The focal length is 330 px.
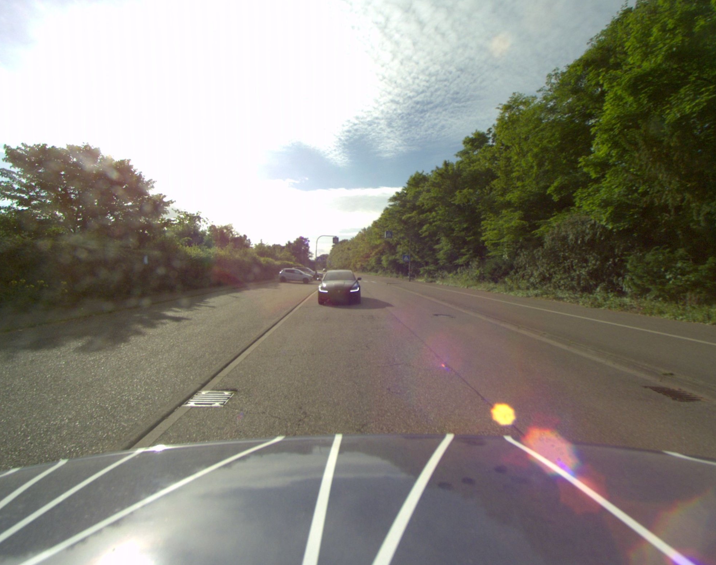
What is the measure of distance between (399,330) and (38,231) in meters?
28.0

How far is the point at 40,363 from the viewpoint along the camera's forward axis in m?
5.38

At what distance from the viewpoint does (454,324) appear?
11455 millimetres

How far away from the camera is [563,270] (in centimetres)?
1636

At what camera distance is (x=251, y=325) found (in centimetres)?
966

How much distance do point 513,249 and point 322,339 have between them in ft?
63.1

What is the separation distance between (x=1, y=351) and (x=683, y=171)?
1719 centimetres

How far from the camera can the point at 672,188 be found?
30.6 ft

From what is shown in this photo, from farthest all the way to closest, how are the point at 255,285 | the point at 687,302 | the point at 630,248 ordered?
the point at 255,285 > the point at 630,248 > the point at 687,302

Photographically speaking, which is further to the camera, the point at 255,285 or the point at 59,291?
the point at 255,285

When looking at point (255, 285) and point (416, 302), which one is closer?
point (416, 302)

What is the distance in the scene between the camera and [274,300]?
53.6ft

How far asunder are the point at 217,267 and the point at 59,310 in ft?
41.2

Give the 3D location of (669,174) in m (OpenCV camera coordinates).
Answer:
(8.28, -2.91, 9.24)

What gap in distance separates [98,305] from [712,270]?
20.5 meters

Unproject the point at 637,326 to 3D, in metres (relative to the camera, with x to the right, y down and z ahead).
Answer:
(8.20, 1.29, 10.29)

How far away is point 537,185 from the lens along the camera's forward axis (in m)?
20.4

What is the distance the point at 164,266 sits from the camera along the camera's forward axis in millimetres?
15925

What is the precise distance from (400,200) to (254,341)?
114 feet

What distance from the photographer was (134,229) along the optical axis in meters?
20.2

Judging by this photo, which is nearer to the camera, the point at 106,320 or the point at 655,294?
the point at 106,320

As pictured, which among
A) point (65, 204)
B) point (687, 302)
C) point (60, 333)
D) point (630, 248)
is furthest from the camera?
point (65, 204)

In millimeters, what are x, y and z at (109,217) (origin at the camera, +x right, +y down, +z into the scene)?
(-17253, -4457, 21583)
